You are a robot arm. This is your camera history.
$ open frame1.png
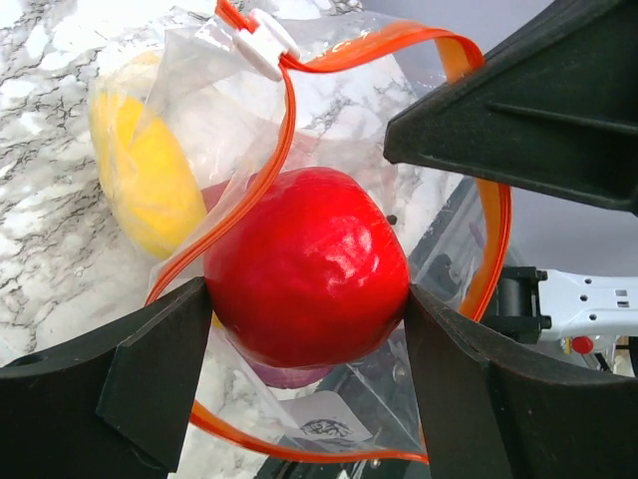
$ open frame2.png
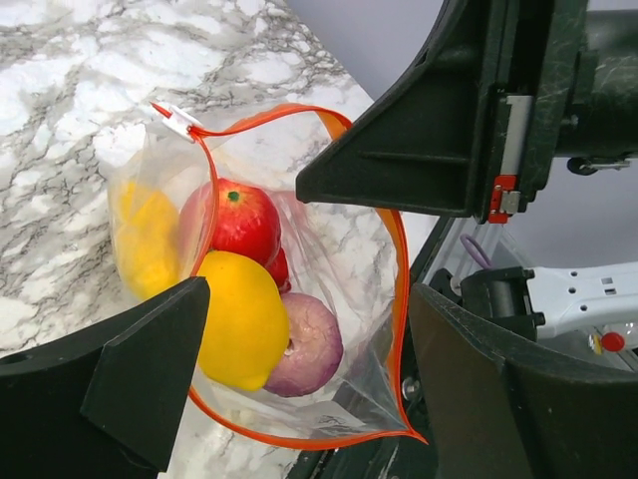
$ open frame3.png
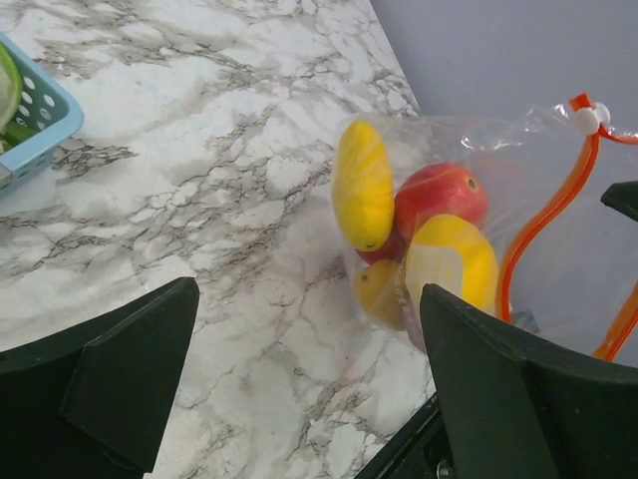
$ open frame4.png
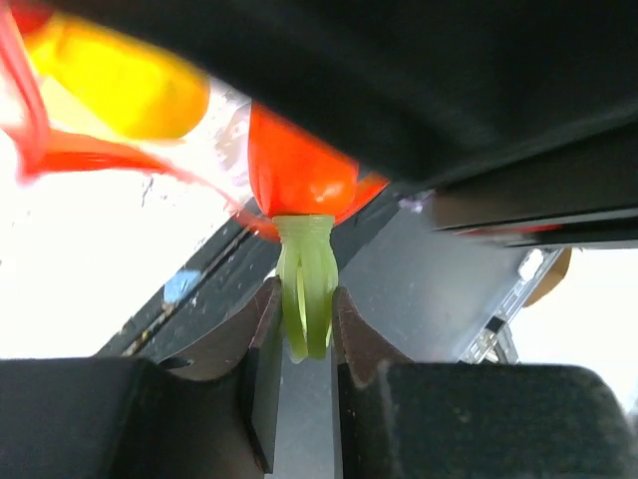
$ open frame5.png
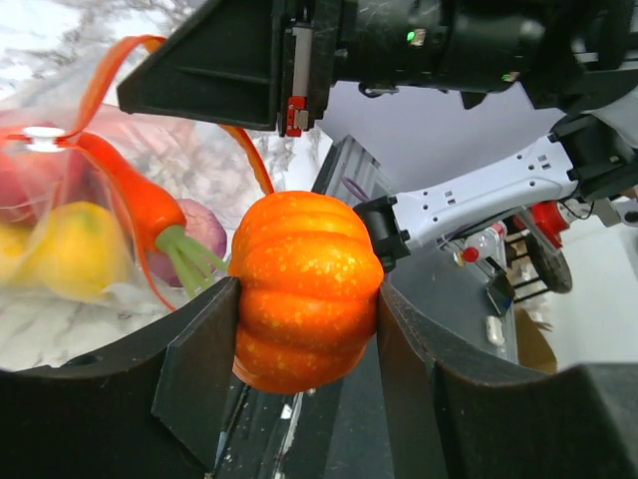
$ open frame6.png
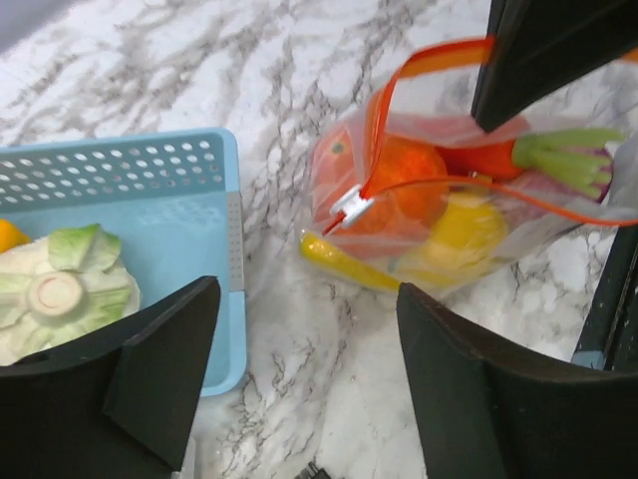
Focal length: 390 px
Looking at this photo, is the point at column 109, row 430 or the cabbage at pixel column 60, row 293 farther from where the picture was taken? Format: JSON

{"estimate": "cabbage at pixel column 60, row 293"}

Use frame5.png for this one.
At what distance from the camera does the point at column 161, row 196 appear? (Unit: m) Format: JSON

{"estimate_m": 0.288}

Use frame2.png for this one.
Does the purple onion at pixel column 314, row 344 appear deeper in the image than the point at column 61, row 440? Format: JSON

{"estimate": true}

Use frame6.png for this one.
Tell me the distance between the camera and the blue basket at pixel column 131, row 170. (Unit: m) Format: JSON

{"estimate_m": 0.348}

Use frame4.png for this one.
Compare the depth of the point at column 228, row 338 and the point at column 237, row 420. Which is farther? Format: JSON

{"estimate": "point at column 228, row 338"}

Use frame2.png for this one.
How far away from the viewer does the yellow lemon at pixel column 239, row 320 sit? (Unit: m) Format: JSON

{"estimate_m": 0.223}

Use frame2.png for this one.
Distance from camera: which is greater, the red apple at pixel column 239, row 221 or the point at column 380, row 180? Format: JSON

{"estimate": "red apple at pixel column 239, row 221"}

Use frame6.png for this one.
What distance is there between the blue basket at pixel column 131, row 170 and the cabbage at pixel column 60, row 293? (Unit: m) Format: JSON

{"estimate_m": 0.132}

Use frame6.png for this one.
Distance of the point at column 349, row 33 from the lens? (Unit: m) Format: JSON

{"estimate_m": 0.491}

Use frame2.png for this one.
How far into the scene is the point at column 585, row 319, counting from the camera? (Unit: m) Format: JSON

{"estimate_m": 0.360}

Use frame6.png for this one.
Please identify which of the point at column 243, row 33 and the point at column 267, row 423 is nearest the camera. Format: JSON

{"estimate": "point at column 267, row 423"}

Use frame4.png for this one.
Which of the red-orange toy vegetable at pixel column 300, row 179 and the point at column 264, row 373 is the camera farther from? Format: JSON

{"estimate": "red-orange toy vegetable at pixel column 300, row 179"}

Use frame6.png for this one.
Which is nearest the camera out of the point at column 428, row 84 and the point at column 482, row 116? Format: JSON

{"estimate": "point at column 482, row 116"}

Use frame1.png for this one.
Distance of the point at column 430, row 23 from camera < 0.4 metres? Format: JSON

{"estimate": false}

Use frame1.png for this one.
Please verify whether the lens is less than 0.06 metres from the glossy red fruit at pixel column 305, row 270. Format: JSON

{"estimate": false}

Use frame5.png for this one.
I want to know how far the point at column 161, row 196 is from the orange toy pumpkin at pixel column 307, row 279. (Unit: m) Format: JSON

{"estimate_m": 0.203}

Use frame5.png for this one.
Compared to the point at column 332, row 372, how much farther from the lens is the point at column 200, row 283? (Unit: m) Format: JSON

{"estimate_m": 0.144}

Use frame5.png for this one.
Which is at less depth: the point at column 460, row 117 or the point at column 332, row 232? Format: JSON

{"estimate": "point at column 332, row 232"}

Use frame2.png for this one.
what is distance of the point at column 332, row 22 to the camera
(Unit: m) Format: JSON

{"estimate_m": 0.633}

